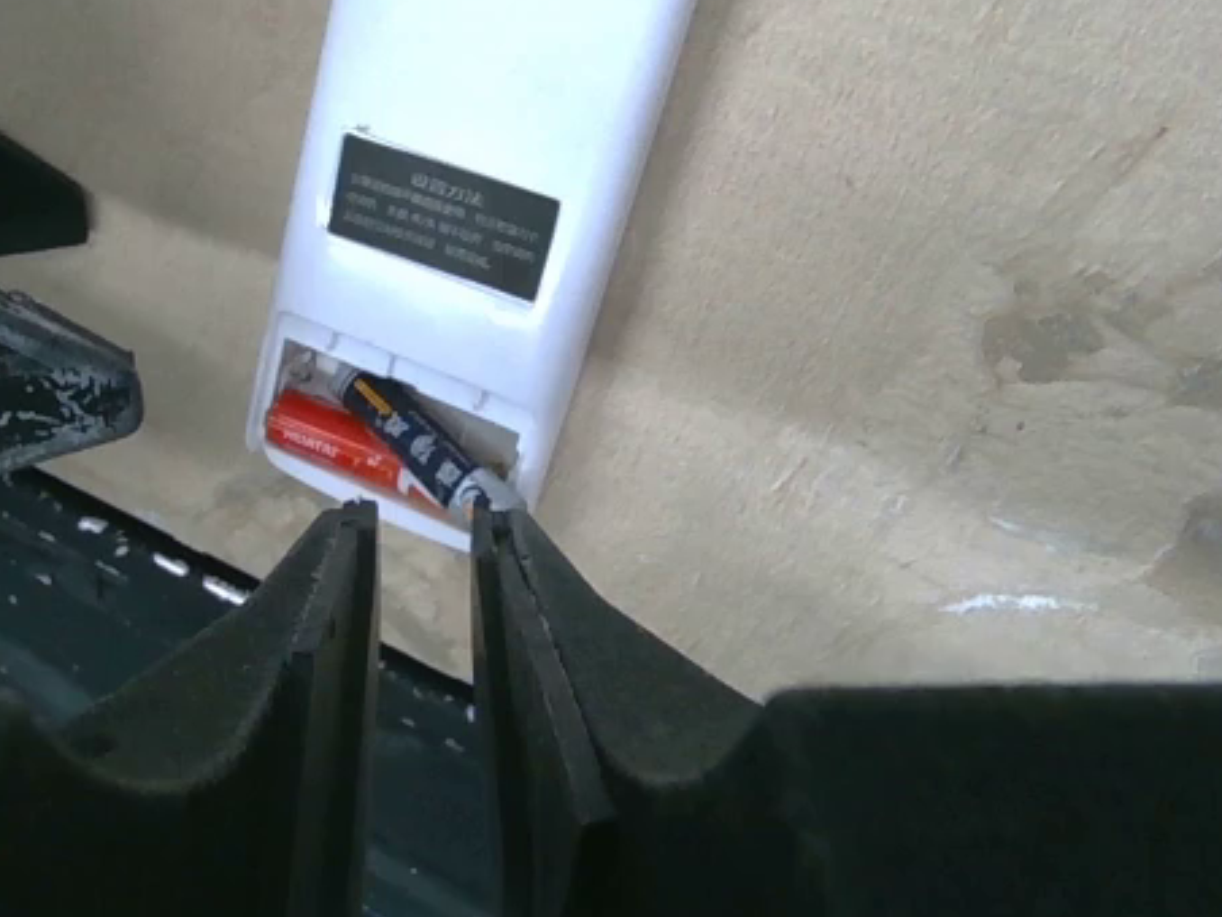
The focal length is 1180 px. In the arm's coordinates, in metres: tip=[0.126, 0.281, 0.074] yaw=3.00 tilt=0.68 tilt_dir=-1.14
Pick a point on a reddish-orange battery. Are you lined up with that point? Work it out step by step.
Reddish-orange battery: at (312, 426)
Where the gripper would land, going straight down: (544, 415)
Offset right in the image ~ -0.043 m
Offset up in the image ~ -0.008 m
Image right, in the arm's axes = (cos(yaw), sin(yaw)) = (cos(3.00), sin(3.00)) = (-0.990, 0.141)
Image up, in the arm's axes = (-sin(yaw), cos(yaw)) = (-0.141, -0.990)
Move = offset right * image right + offset up * image up = -0.043 * (-0.990, 0.141) + (-0.008) * (-0.141, -0.990) = (0.044, 0.002) m
Goal = tip + move = (0.126, 0.281) + (0.044, 0.002) = (0.170, 0.283) m
Distance to move = sqrt(0.044**2 + 0.002**2) = 0.044 m
Lined up (within 0.02 m)? 0.044 >= 0.02, so no
